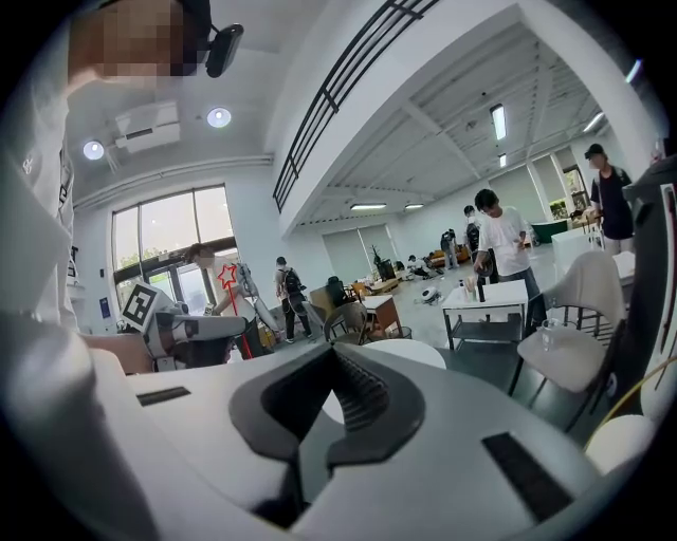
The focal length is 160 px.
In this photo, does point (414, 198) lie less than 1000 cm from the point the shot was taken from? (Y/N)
Y
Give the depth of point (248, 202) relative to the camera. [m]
4.206 m
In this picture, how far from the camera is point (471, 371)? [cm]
94.5 cm
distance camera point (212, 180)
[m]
3.717 m
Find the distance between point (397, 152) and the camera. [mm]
2343 mm
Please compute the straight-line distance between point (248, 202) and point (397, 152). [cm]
414.4 cm
